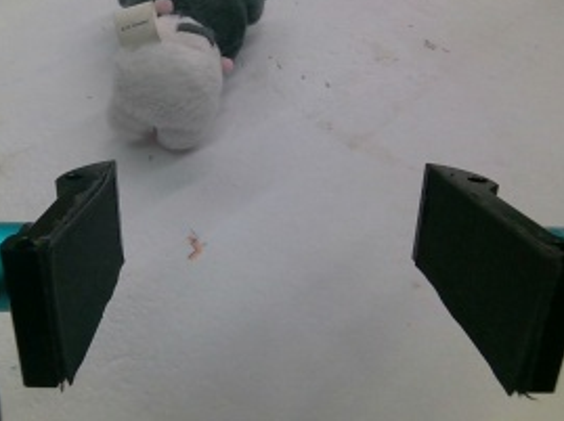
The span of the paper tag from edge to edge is 16mm.
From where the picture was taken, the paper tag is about 185mm away.
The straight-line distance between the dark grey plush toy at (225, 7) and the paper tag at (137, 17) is 55mm.
